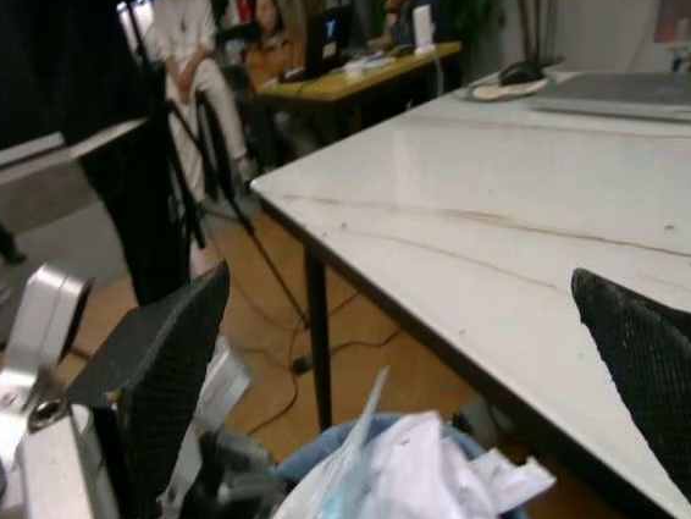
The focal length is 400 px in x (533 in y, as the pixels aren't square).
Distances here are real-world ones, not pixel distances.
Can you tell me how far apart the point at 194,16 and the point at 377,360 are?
2416 millimetres

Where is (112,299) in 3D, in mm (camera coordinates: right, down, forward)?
(-1446, 187, 2493)

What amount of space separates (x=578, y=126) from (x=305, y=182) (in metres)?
0.50

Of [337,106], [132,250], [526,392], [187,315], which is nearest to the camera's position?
[187,315]

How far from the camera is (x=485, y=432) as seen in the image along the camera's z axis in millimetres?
1171

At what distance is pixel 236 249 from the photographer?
265.5cm

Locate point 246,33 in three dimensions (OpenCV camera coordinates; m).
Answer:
(-0.706, -1.209, 2.850)

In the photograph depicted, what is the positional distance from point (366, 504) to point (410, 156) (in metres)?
0.59

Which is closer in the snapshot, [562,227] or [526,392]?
[526,392]

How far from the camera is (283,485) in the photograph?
0.29 metres

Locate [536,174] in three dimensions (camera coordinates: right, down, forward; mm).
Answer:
(283, -95, 576)

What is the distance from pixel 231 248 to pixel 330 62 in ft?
3.73

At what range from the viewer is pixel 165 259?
134.3 cm

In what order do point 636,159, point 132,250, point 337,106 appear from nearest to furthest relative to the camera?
1. point 636,159
2. point 132,250
3. point 337,106

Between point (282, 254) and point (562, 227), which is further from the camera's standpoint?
point (282, 254)

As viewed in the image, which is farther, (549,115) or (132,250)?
(132,250)

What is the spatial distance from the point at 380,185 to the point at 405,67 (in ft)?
4.24

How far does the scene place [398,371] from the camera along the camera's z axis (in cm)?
151.1

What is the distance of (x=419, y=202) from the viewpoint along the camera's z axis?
597mm

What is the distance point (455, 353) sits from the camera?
353 millimetres

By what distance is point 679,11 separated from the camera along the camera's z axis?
5.151ft

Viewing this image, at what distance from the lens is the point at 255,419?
1.48 metres

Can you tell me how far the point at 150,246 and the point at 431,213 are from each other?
1.06 m
